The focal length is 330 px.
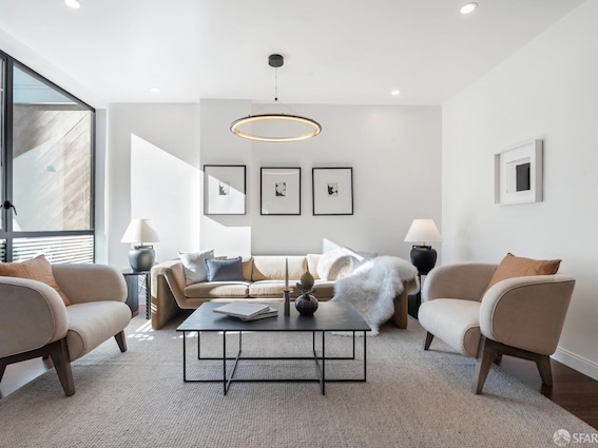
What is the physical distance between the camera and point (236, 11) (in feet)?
8.03

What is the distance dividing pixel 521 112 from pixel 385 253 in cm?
219

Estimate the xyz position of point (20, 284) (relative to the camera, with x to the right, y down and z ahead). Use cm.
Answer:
(-163, 35, 185)

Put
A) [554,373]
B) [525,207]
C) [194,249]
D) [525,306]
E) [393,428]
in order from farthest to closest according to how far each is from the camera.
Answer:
[194,249]
[525,207]
[554,373]
[525,306]
[393,428]

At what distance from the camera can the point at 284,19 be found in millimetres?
2544

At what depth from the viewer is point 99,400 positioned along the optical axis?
1.89 meters

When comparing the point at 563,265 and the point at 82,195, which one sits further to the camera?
the point at 82,195

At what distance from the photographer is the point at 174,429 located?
1.63 meters

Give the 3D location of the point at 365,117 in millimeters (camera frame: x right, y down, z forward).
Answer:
(893, -1440, 4448)

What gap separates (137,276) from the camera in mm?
3917

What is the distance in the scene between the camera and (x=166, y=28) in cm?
265

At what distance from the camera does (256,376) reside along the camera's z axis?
7.24 ft

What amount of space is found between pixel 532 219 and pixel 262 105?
10.8 feet

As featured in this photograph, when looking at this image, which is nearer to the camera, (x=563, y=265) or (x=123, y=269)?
(x=563, y=265)

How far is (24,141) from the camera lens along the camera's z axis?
3.08 metres

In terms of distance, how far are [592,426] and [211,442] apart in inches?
76.0

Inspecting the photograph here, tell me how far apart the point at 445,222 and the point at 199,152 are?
3388mm

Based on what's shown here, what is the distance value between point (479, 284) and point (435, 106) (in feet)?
9.12

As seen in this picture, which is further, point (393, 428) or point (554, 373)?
point (554, 373)

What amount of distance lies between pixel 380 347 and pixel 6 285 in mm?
2661

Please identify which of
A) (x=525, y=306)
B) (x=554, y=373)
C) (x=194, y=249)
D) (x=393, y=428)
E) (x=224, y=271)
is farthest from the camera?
(x=194, y=249)

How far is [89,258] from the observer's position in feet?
13.5

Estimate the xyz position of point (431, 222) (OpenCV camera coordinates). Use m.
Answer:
(1.56, -0.01, 3.91)
